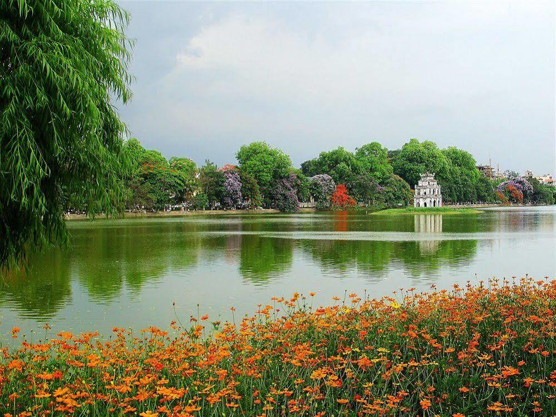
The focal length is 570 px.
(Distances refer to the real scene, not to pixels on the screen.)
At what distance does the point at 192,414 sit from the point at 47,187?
3812mm

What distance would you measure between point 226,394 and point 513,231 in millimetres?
30576

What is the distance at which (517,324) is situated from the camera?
6.22 metres

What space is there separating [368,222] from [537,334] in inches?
1643

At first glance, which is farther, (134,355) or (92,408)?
(134,355)

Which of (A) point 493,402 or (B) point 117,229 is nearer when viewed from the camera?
(A) point 493,402

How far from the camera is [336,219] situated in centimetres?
5488

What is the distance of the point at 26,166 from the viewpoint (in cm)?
594

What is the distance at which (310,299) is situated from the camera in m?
11.0

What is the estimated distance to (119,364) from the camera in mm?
4938

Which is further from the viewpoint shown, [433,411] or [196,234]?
[196,234]

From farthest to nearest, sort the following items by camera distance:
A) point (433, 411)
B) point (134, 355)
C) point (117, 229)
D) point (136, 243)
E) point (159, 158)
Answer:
point (159, 158) → point (117, 229) → point (136, 243) → point (134, 355) → point (433, 411)

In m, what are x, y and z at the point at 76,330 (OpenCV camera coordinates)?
(-3.04, 1.84, 8.63)

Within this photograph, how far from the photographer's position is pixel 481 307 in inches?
284

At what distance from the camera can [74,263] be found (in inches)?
702

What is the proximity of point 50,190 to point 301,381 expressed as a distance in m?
4.32

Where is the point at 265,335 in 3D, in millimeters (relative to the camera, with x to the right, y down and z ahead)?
(-122, 1266, 5691)

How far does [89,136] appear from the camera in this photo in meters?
6.55

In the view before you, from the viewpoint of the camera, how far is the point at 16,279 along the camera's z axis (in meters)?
14.2

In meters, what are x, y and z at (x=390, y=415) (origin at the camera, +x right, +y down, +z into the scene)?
(0.81, 1.49, 4.12)

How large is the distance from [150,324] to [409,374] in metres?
4.96

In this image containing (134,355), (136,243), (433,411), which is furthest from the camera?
(136,243)

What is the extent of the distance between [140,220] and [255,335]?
48595 millimetres
